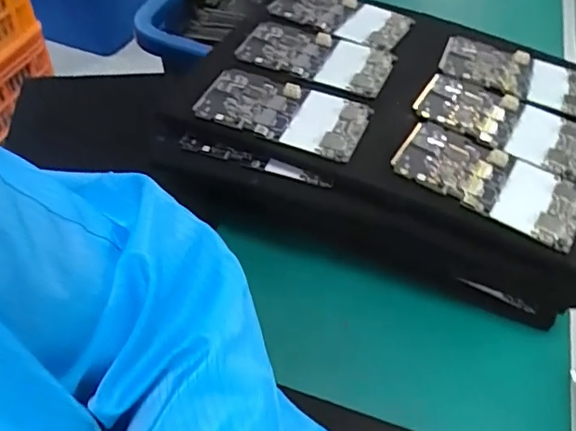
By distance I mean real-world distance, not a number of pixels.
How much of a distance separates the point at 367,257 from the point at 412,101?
130 mm

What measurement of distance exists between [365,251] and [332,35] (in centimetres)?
20.0

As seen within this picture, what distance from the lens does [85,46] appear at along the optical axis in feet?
5.608

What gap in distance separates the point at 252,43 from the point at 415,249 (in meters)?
0.235

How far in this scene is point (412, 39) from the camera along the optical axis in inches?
19.94

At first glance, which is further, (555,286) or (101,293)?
(555,286)

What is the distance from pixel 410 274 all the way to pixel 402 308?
0.029 metres

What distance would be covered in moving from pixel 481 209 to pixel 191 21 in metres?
0.642

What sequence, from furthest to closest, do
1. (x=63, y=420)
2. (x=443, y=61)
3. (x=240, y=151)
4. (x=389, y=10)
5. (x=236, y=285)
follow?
(x=389, y=10) → (x=443, y=61) → (x=240, y=151) → (x=236, y=285) → (x=63, y=420)

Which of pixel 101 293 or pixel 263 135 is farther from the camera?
pixel 263 135

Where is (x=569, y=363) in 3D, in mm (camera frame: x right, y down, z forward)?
(209, 110, 407)

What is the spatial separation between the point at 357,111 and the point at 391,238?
10.3cm

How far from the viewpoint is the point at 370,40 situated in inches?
19.29

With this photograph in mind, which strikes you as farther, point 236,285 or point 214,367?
point 236,285

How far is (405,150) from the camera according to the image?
15.95 inches

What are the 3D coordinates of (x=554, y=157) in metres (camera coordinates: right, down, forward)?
(0.201, -0.044, 0.412)

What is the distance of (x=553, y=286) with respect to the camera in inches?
15.11

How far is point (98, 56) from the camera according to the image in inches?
66.40

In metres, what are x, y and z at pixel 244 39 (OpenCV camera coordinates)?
(-0.039, -0.157, 0.487)

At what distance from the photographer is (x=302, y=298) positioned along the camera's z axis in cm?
44.8

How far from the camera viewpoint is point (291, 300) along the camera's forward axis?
1.473 feet

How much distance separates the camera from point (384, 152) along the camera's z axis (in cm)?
39.9

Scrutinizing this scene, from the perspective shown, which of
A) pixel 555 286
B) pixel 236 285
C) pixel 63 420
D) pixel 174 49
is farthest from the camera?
pixel 174 49
